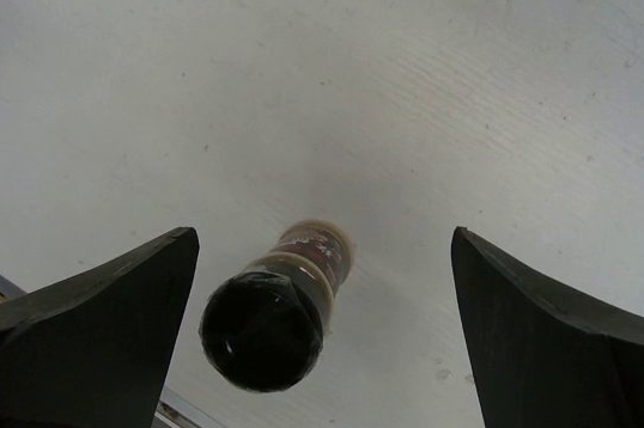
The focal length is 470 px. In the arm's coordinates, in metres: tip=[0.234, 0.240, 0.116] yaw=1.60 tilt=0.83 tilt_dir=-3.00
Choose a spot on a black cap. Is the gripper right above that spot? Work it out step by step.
Black cap: pixel (274, 316)
Spot straight below the gripper: (353, 207)
Gap right in the image: about -0.015 m
Gap up in the image: about -0.024 m
Image right, in the arm's axes = (cos(yaw), sin(yaw)) = (cos(1.60), sin(1.60)) = (-0.029, 1.000)
Image up, in the arm's axes = (-sin(yaw), cos(yaw)) = (-1.000, -0.029)
Move = gap right * image right + gap up * image up = -0.015 * (-0.029, 1.000) + (-0.024) * (-1.000, -0.029) = (0.024, -0.014) m
New position = tip + move = (0.234, 0.240) + (0.024, -0.014) = (0.258, 0.226) m
Length of the move = sqrt(0.024^2 + (-0.014)^2) = 0.028 m
Lined up (within 0.02 m)? 0.028 >= 0.02, so no
